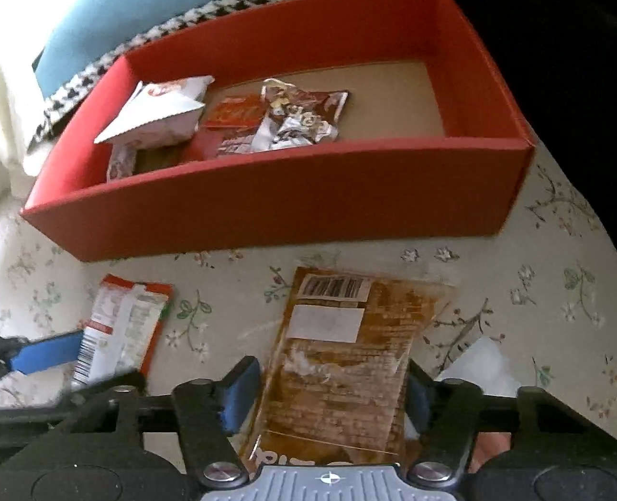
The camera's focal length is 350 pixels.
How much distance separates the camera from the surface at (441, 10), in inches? 8.0
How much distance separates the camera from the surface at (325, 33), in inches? 9.8
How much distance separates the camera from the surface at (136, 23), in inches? 9.6
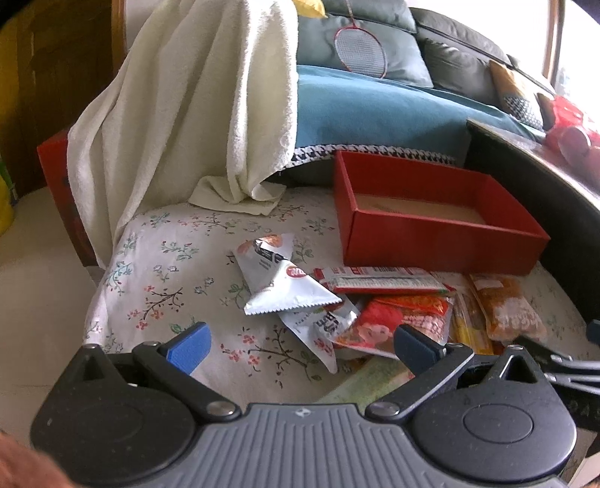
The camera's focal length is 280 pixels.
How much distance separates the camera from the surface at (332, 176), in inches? 17.1
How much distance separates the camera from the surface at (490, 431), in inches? 1.7
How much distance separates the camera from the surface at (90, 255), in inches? 16.5
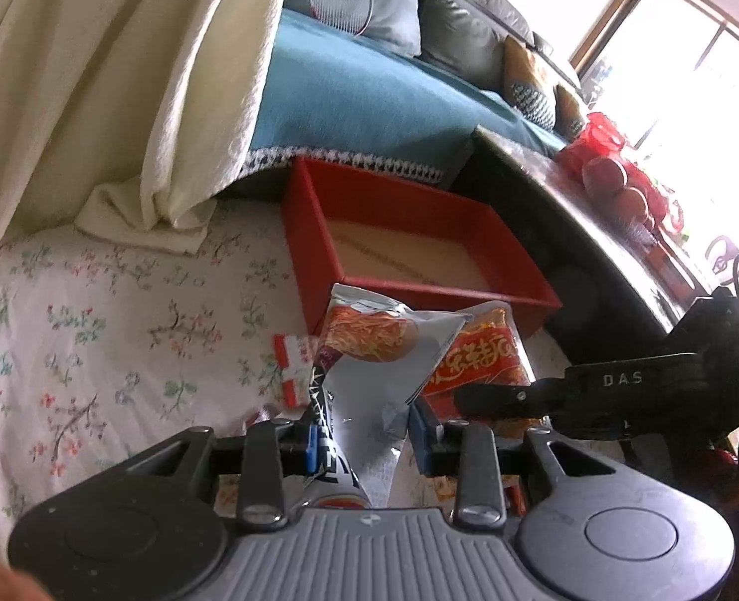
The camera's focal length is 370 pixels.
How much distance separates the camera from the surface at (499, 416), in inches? 7.4
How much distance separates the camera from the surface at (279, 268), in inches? 13.3
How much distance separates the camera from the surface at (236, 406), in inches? 9.0
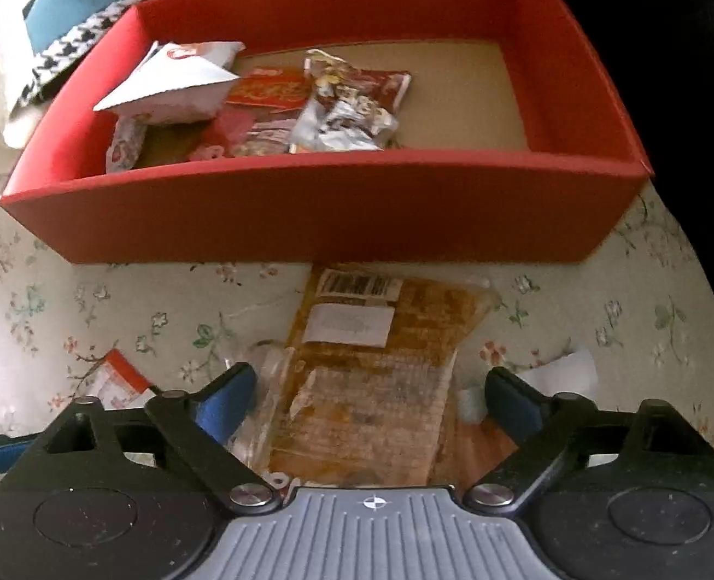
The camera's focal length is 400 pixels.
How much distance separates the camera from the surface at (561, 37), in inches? 6.0
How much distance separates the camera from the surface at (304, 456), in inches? 5.2
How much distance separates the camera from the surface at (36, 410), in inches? 6.7
